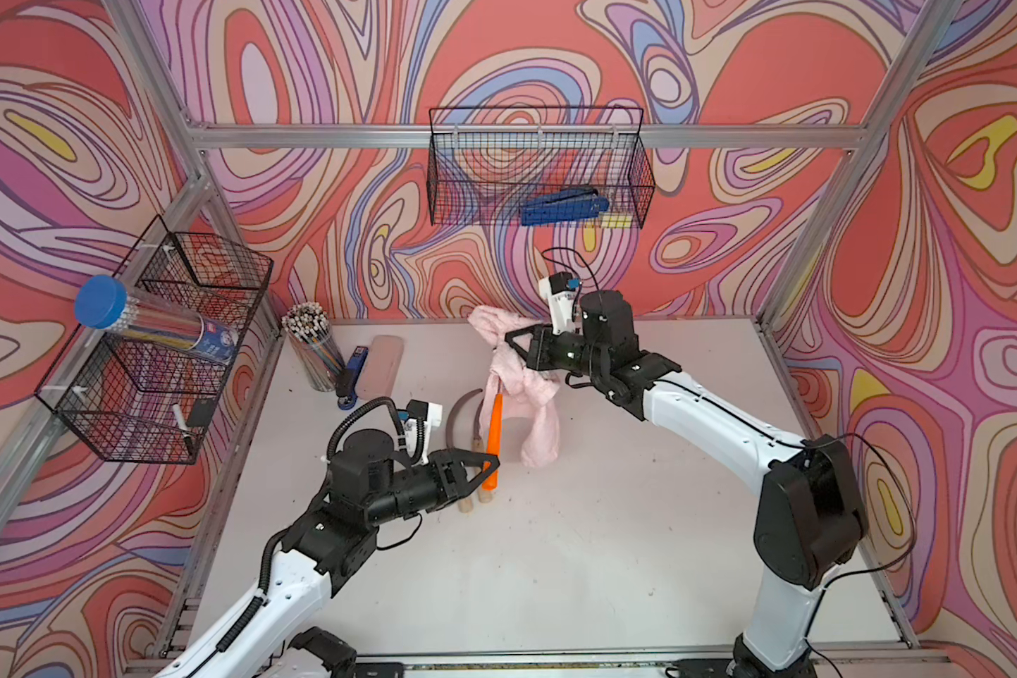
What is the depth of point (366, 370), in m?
1.104
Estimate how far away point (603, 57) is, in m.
0.845
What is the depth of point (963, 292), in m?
0.736
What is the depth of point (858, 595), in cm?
84.4
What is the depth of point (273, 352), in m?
1.215
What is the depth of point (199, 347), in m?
0.745
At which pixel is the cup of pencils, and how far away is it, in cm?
(307, 326), 96.6 cm
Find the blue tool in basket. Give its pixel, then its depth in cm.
(576, 204), 92.7 cm
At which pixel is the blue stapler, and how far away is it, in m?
(358, 354), 1.116 m
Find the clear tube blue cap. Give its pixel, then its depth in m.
(102, 301), 0.635 m
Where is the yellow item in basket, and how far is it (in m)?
(610, 220), 0.857 m
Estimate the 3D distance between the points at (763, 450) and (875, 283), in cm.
59.5
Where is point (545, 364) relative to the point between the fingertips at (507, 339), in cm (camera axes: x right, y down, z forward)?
5.6, 4.2, -7.9
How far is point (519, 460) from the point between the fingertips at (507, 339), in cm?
21.1
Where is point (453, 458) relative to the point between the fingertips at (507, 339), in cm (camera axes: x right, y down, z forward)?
-7.3, 16.5, -17.7
